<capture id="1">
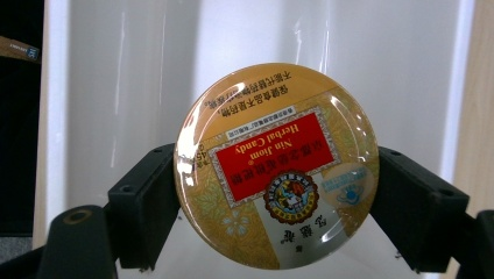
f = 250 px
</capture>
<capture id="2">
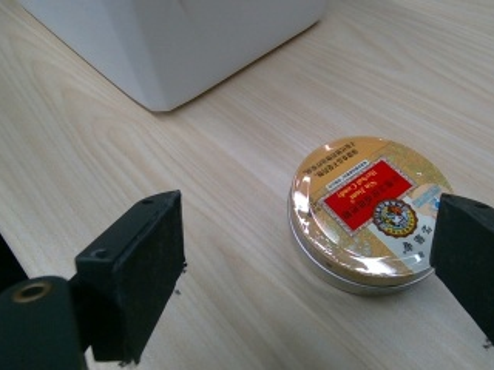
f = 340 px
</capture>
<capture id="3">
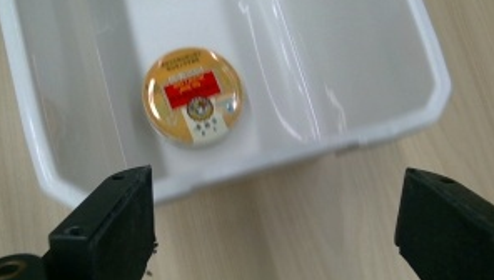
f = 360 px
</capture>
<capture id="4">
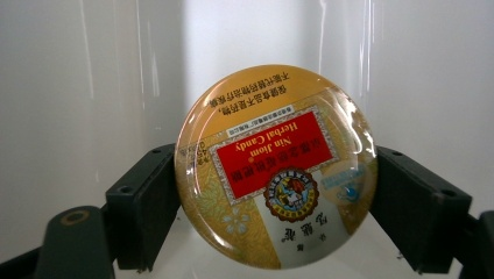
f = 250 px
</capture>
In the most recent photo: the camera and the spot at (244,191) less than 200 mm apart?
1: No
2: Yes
2
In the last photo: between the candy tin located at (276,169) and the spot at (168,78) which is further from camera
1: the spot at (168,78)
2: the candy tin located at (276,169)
1
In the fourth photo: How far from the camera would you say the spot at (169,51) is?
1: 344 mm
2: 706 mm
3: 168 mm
3
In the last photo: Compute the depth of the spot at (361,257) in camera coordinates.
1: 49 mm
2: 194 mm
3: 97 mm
2
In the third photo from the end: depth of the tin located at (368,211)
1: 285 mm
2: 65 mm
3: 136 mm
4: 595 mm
3
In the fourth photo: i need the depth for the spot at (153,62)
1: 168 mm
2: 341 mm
1
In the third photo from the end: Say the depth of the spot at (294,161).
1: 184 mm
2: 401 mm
1
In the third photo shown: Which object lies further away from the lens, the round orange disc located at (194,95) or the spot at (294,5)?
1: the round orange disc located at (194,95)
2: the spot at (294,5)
2
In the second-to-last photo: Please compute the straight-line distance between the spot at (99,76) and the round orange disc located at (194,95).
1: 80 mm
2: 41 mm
1
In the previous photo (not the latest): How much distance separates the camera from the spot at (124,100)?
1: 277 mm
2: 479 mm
1
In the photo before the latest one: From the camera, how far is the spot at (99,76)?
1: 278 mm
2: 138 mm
1
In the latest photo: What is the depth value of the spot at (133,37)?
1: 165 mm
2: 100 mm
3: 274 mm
1
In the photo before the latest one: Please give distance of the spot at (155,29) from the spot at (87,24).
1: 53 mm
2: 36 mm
1
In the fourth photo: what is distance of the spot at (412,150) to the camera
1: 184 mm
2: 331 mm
1
